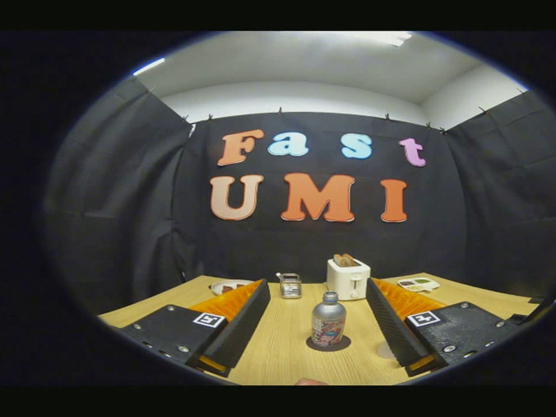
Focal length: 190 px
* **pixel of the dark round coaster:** x=331, y=348
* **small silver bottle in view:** true
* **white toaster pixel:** x=348, y=278
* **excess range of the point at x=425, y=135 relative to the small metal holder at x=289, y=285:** 0.202 m
